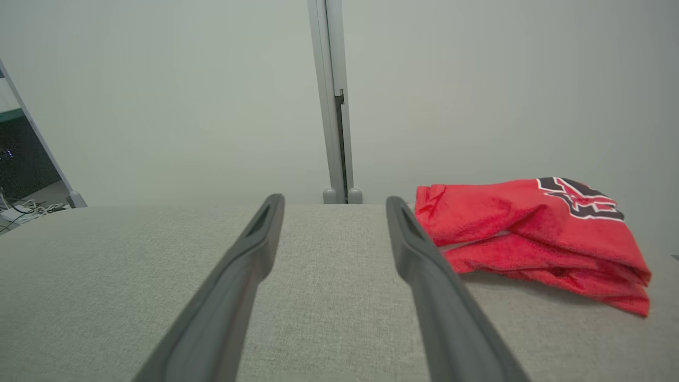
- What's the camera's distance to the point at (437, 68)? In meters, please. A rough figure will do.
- 0.55 meters
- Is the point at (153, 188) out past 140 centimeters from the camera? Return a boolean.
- False
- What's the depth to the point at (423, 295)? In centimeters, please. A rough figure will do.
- 7 centimeters
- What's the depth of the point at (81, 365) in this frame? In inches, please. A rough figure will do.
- 8 inches
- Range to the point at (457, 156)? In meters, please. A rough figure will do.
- 0.63 meters
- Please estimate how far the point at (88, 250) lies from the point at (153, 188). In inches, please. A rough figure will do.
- 22 inches
